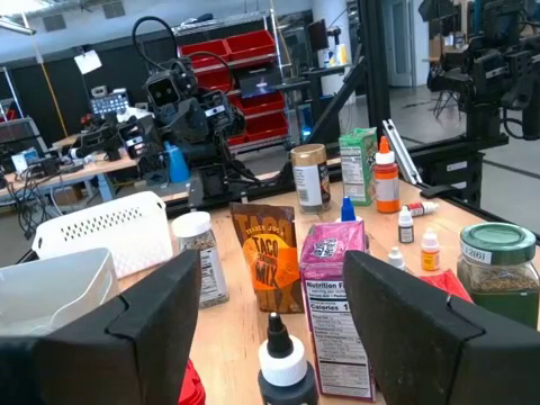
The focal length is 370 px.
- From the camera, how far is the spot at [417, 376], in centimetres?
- 7.2 centimetres.
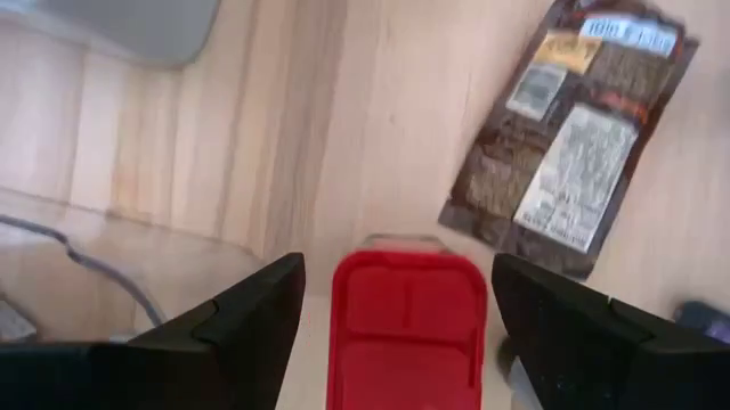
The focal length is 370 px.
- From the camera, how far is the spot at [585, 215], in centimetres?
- 18.4 centimetres.
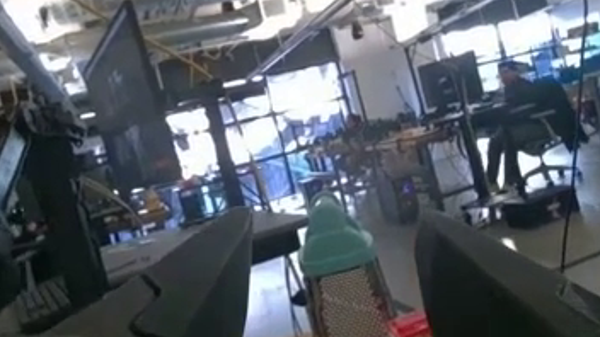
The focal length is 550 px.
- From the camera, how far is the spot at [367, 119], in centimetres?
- 506.4 centimetres.
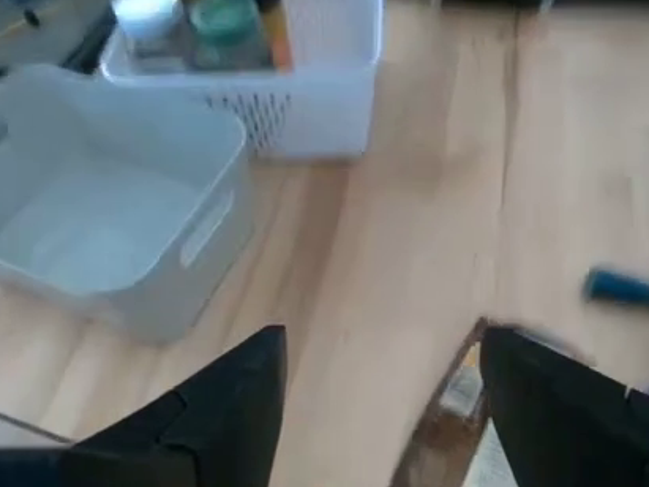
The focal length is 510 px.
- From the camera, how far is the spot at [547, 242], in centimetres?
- 34.8 centimetres.
